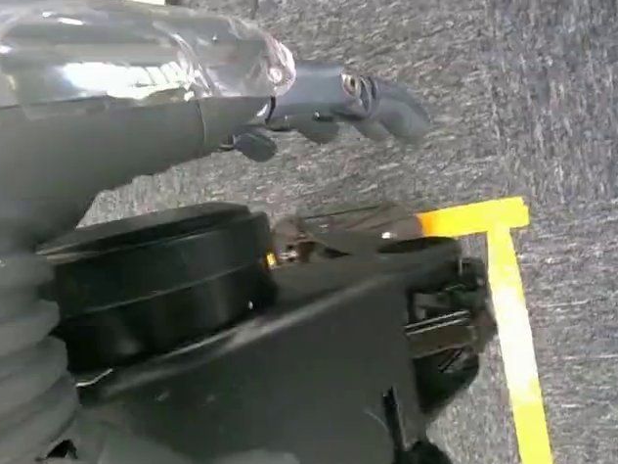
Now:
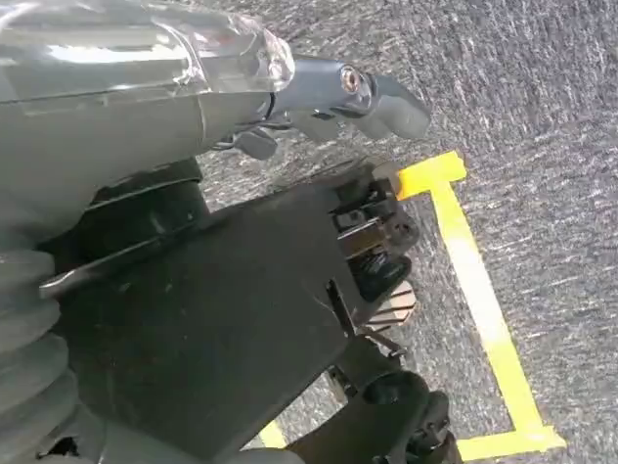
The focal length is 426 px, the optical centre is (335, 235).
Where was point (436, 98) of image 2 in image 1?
[513, 139]
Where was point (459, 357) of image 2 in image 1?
[482, 411]
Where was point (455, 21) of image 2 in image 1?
[548, 64]
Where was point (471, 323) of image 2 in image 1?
[503, 378]
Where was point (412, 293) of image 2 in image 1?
hidden
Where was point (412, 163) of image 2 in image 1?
[473, 201]
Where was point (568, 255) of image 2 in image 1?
out of view
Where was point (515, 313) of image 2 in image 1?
[552, 378]
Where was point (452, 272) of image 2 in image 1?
[493, 321]
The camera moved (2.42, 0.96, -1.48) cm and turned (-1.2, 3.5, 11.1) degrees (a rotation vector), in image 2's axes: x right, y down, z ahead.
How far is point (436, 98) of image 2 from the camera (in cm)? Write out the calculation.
Same point in image 1: (513, 139)
Lens distortion: small
Without the rotation = (513, 139) rotated by (1.2, -3.5, -11.1) degrees = (462, 102)
Shift in x = 462 - 436 = 26 px
Pixels from centre = 462 - 335 = 127 px
Depth = (focal length * move right - pixels from centre * move ahead) / shift = (426 * 2.42 - 127 * (-1.48)) / 26 = (1030.92 - (-187.96)) / 26 = 1218.88 / 26 = 46.9 cm
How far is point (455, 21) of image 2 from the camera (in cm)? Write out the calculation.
Same point in image 1: (548, 64)
Lens distortion: small
Without the rotation = (548, 64) rotated by (1.2, -3.5, -11.1) degrees = (482, 23)
Shift in x = 482 - 455 = 27 px
Pixels from centre = 482 - 335 = 147 px
Depth = (focal length * move right - pixels from centre * move ahead) / shift = (426 * 2.42 - 147 * (-1.48)) / 27 = (1030.92 - (-217.56)) / 27 = 1248.48 / 27 = 46.2 cm
